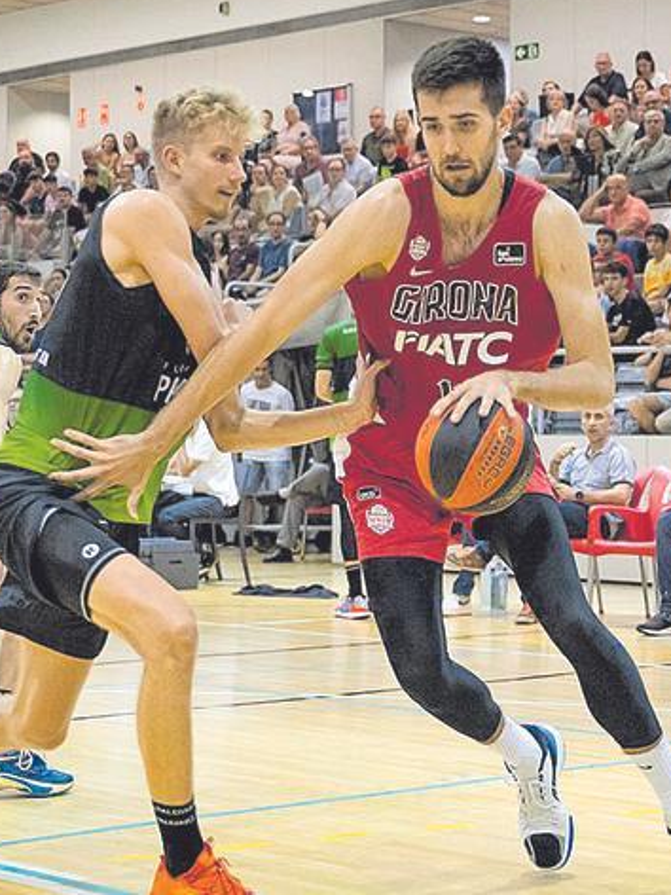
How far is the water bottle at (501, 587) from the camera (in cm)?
1219.5
